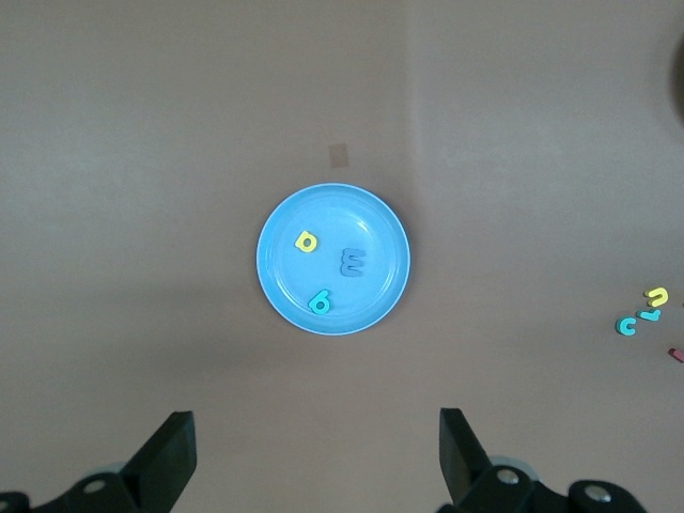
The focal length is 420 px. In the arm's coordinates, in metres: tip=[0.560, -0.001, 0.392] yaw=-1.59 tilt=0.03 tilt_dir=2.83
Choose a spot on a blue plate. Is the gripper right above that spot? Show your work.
Blue plate: pixel (333, 255)
Where the gripper would land: (340, 272)
Gap right in the picture ≈ -0.008 m
Gap up in the picture ≈ 0.022 m
Picture right, in the arm's axes = (cos(yaw), sin(yaw)) = (cos(-1.59), sin(-1.59)) = (-0.019, -1.000)
Picture up, in the arm's axes = (-sin(yaw), cos(yaw)) = (1.000, -0.019)
Move = gap right × picture right + gap up × picture up = -0.008 × (-0.019, -1.000) + 0.022 × (1.000, -0.019) = (0.022, 0.008) m
Goal = tip + move = (0.560, -0.001) + (0.022, 0.008) = (0.582, 0.007) m
Distance to move = √(0.022² + 0.008²) = 0.023 m
Lined up (within 0.02 m)? 0.023 ≥ 0.02, so no
